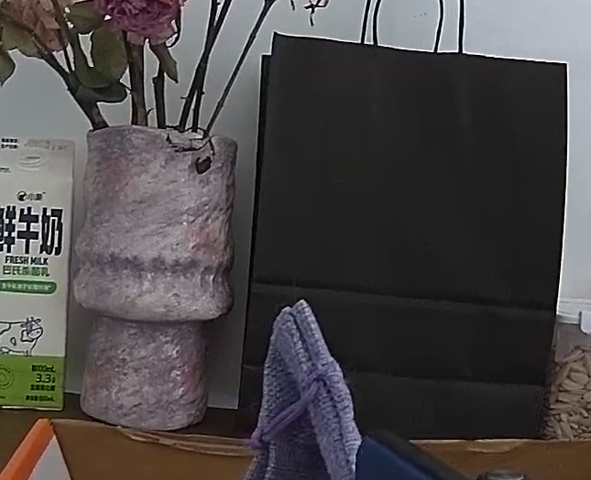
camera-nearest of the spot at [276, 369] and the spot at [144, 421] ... The spot at [276, 369].
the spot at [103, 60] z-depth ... 53.2 cm.
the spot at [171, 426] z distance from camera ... 53.8 cm.
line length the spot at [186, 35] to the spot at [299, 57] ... 11.8 cm.
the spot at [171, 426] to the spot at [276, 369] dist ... 35.3 cm.
